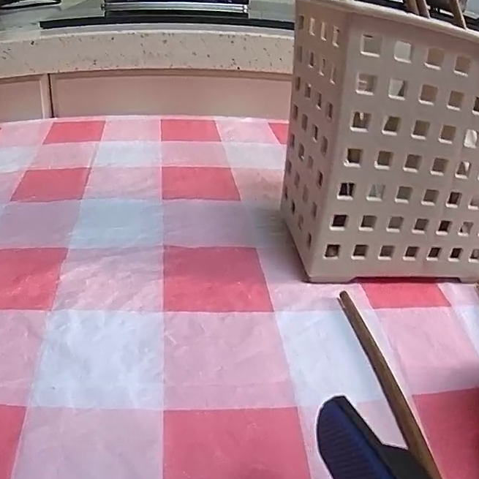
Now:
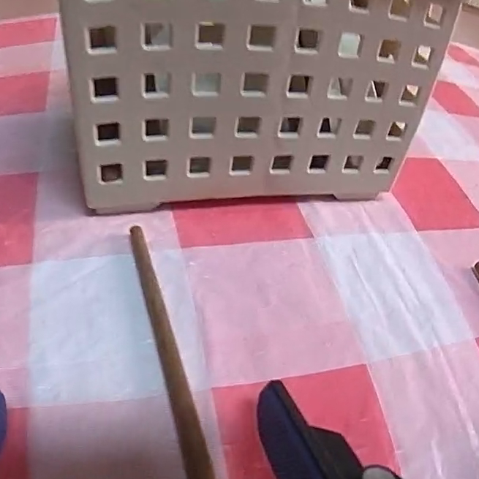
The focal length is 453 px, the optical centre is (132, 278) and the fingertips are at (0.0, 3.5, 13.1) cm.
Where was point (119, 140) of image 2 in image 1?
[344, 228]
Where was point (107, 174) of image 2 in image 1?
[329, 251]
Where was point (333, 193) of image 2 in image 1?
[459, 276]
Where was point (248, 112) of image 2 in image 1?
[422, 216]
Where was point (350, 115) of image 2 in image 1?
[478, 220]
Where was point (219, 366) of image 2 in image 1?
[413, 383]
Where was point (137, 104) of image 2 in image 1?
[362, 203]
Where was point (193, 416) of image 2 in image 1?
[409, 413]
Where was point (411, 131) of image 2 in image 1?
out of view
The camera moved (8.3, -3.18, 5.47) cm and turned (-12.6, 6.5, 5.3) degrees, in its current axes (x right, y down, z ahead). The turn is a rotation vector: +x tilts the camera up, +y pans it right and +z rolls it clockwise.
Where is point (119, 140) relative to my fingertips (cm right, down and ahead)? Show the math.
Match in image 1: (344, 228)
Lens distortion: too large to triangulate
Depth by eye ≈ 15.5 cm
Right of the camera ≈ -0.5 cm
Down from the camera ≈ -4.9 cm
From the fingertips = (right, down, depth) - fingertips = (-0.5, -4.9, 15.5) - (0.0, 3.5, 13.1) = (-0.5, -8.4, 2.4) cm
Would the fingertips close on that exact spot? no
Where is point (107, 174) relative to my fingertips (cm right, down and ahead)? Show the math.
Match in image 1: (329, 251)
Lens distortion: too large to triangulate
Depth by eye ≈ 16.9 cm
Right of the camera = (x - centre x) · depth / focal length = (107 - 132) · 16.9 / 453 = -0.9 cm
Down from the camera = (y - centre y) · depth / focal length = (174 - 278) · 16.9 / 453 = -3.9 cm
From the fingertips = (right, down, depth) - fingertips = (-0.9, -3.9, 16.9) - (0.0, 3.5, 13.1) = (-0.9, -7.4, 3.8) cm
Would the fingertips close on that exact spot? no
